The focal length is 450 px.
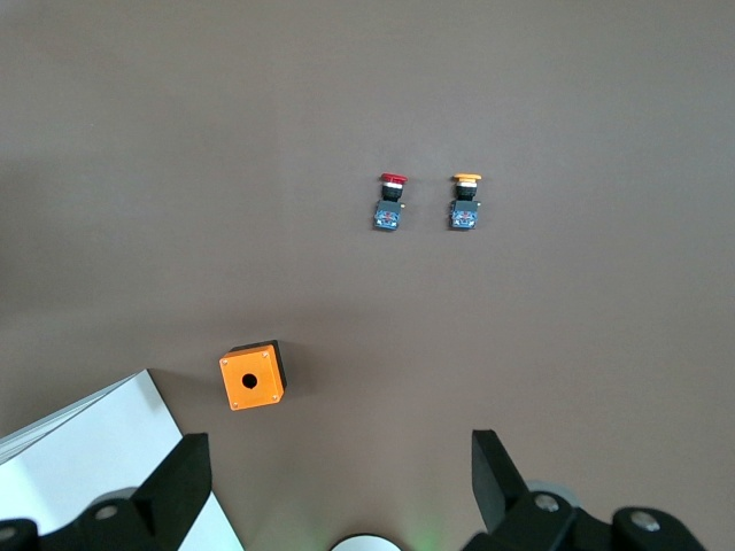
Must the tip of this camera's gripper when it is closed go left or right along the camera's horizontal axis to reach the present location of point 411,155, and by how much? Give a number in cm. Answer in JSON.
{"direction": "right", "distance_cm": 7.2}

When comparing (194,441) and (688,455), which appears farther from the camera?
(688,455)

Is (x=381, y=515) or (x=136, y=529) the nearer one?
(x=136, y=529)

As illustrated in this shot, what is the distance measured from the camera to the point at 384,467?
0.709m

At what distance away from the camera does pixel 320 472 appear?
710 mm

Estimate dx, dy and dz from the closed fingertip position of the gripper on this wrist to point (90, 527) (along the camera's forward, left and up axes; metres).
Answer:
(-0.065, 0.052, 0.004)

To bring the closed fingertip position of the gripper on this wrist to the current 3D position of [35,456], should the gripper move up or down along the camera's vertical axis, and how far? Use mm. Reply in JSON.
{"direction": "down", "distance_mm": 117}

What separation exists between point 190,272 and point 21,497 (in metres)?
0.343

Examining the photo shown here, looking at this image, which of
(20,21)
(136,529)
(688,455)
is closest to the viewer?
(136,529)

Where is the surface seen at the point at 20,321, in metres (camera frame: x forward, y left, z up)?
(0.681, 0.542, -0.069)

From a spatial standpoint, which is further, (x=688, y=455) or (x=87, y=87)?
(x=688, y=455)

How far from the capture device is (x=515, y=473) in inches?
4.71

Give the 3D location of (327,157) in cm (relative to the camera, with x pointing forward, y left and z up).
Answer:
(65.1, 6.2, 17.5)

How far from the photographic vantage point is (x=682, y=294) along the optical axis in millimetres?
673

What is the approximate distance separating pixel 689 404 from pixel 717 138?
0.408m

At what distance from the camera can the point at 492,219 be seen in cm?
66.1

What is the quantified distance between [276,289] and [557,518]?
60.6 centimetres

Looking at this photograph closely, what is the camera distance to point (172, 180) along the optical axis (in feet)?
2.153

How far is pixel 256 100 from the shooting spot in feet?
2.105

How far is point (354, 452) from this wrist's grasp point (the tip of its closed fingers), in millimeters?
586

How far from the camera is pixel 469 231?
66.3 cm

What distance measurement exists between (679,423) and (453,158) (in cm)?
55.0

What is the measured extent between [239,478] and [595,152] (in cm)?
74.5

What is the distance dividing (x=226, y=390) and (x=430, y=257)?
1.157 feet

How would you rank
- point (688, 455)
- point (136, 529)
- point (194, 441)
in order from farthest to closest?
point (688, 455) → point (194, 441) → point (136, 529)

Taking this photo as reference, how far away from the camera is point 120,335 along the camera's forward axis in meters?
0.684

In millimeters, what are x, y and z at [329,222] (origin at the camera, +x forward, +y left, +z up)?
(662, 61, 82)
